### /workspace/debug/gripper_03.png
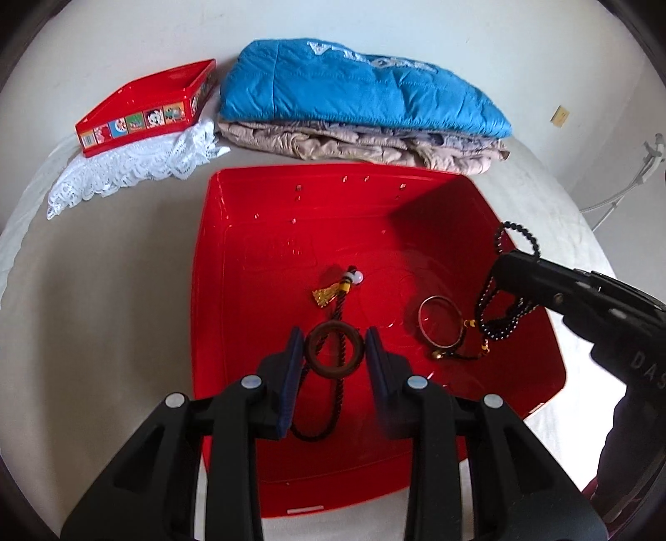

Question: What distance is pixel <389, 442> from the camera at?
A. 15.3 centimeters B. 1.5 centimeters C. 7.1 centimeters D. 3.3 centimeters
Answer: A

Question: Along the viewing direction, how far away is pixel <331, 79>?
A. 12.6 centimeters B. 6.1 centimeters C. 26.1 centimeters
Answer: C

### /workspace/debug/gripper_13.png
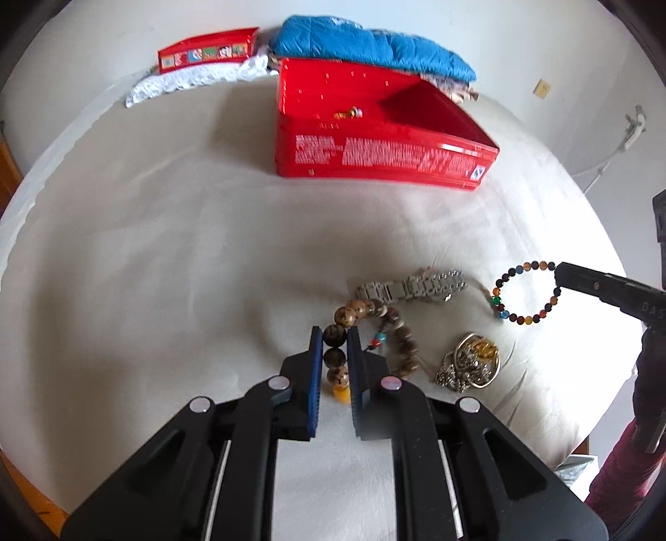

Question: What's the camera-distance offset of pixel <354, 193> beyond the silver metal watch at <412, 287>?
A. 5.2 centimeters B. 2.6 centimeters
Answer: A

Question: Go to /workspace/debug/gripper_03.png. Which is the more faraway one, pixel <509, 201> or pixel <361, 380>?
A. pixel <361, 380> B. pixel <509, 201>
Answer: B

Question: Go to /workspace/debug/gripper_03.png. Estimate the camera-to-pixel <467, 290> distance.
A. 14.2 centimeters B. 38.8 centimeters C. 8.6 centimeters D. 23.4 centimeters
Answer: D

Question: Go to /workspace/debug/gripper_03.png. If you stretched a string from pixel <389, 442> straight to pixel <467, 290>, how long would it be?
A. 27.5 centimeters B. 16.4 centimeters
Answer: B

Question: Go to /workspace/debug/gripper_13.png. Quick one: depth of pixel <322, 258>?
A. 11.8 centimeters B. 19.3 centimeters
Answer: B

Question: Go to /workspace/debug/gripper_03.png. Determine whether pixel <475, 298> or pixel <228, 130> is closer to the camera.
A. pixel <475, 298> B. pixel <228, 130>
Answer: A

